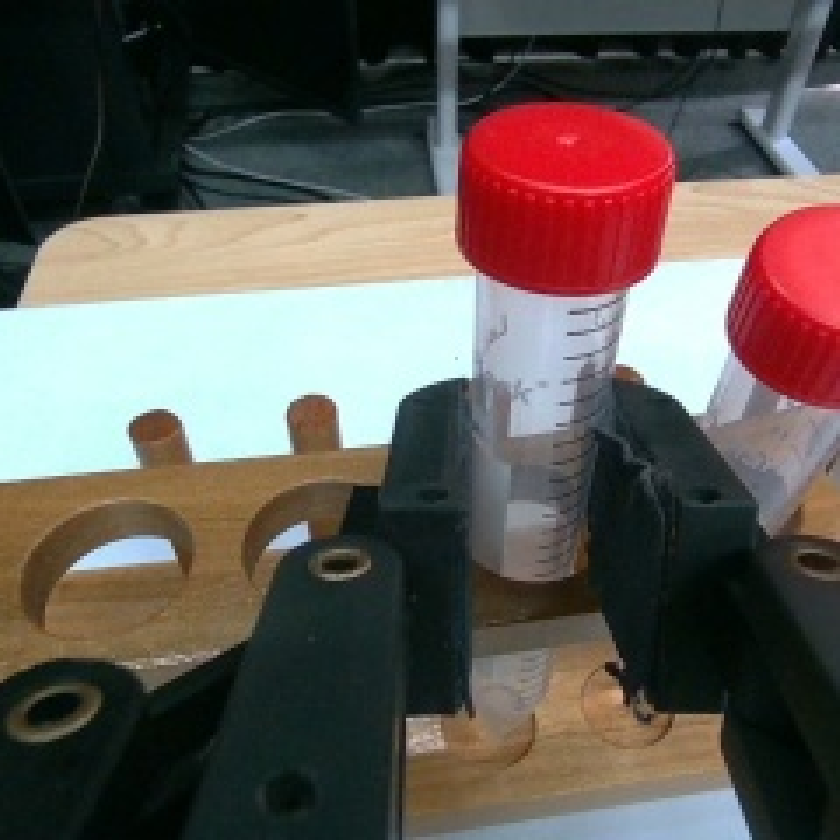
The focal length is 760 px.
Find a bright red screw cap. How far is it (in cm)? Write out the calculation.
Pixel: (568, 166)
Edge pixels: (460, 199), (666, 199)
Size in pixels = 666 - 460 = 206 px
Real size ≈ 1.8 cm
Depth = focal length × real size / size in pixels = 760 × 1.8 / 206 = 6.6 cm
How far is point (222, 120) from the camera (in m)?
1.743
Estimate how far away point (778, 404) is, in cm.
8.3
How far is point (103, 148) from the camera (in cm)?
123.0
